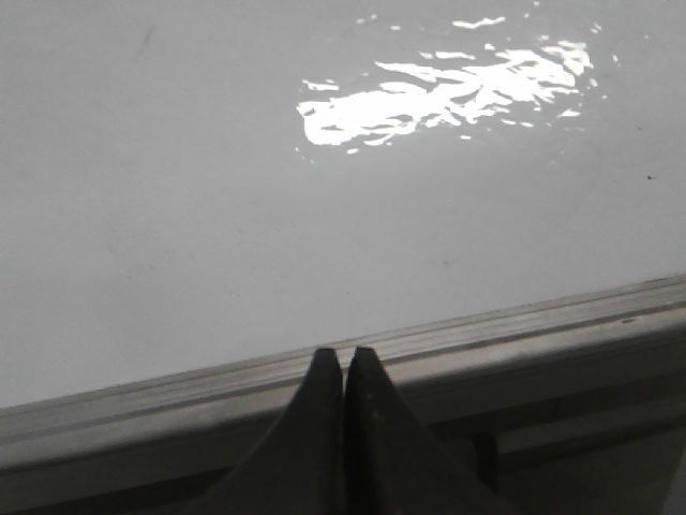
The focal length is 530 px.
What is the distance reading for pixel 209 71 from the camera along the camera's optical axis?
0.207 metres

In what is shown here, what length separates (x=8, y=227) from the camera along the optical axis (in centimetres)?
19.2

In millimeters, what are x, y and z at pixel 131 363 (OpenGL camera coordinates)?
(-74, -44, -185)

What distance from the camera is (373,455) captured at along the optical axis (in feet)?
0.244

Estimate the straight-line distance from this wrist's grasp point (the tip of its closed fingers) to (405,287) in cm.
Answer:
8.0

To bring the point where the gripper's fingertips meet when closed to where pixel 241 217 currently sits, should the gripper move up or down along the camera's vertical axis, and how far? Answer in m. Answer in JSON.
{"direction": "up", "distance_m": 0.040}

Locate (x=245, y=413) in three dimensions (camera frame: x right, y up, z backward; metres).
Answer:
(-0.032, -0.058, -0.173)

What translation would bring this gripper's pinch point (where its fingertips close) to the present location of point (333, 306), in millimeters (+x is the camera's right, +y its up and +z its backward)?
(-3, 8, -73)

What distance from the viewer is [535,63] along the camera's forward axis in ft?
0.704

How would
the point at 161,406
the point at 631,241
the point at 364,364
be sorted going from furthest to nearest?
the point at 631,241
the point at 161,406
the point at 364,364

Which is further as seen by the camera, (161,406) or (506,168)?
(506,168)

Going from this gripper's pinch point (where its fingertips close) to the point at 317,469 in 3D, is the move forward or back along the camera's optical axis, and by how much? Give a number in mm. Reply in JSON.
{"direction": "back", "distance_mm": 47}

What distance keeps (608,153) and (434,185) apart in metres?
0.069

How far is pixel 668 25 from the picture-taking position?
0.723 feet

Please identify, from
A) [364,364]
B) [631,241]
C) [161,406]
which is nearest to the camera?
[364,364]

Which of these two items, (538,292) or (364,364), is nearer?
(364,364)

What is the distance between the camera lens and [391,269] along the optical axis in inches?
7.61

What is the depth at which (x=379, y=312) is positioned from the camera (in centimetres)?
19.0

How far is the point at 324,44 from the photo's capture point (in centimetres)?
21.2

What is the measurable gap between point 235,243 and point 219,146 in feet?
0.125

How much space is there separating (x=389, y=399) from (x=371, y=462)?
0.059 feet

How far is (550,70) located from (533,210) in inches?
2.37

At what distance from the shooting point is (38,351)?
0.610 ft

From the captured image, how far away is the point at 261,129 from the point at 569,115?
0.121 metres

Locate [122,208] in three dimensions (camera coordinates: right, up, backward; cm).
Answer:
(-8.1, 1.0, -19.6)

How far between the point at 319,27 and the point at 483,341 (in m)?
0.137

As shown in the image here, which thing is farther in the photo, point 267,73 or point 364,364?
point 267,73
